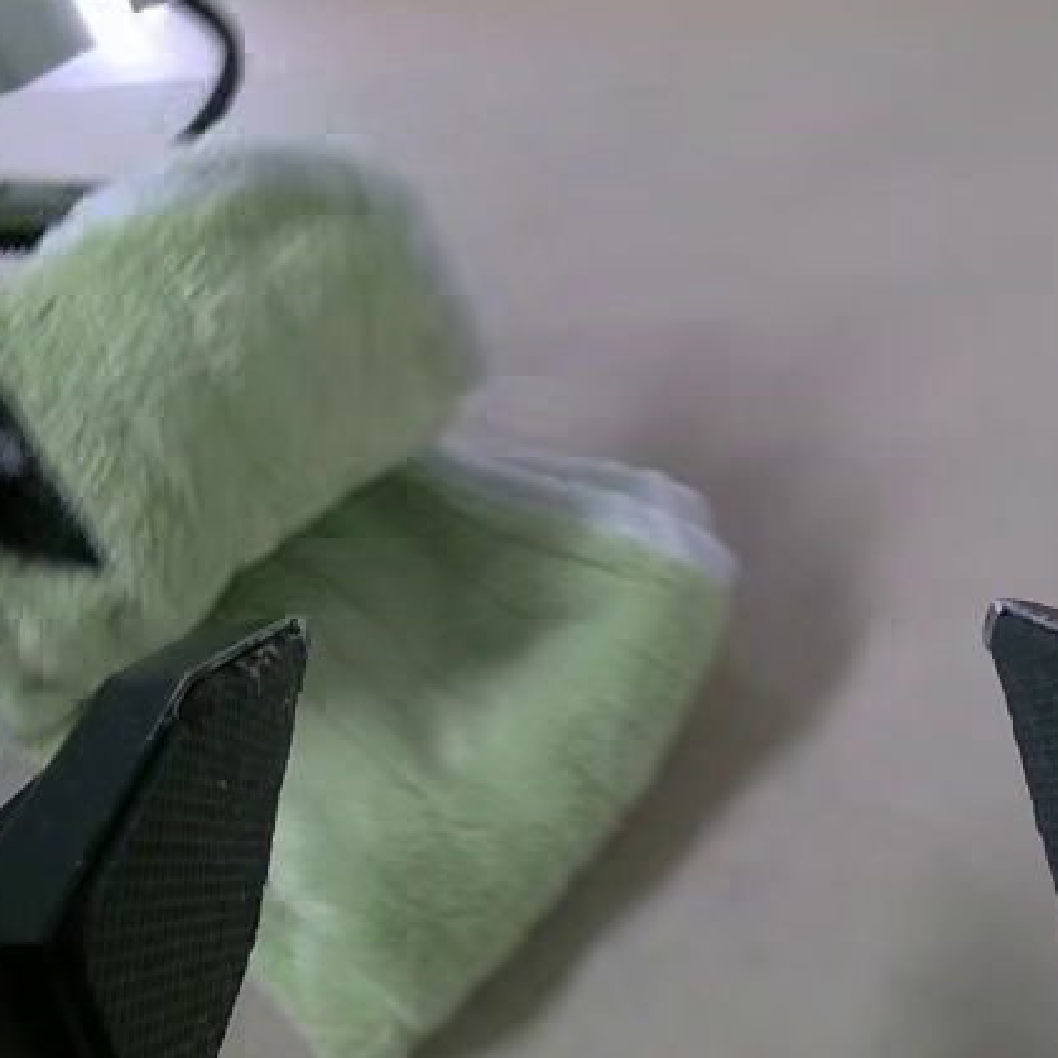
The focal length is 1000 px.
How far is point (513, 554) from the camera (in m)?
0.19
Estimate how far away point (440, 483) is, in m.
0.20
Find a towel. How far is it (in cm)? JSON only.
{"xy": [233, 357], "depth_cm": 13.7}
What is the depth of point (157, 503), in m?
0.14
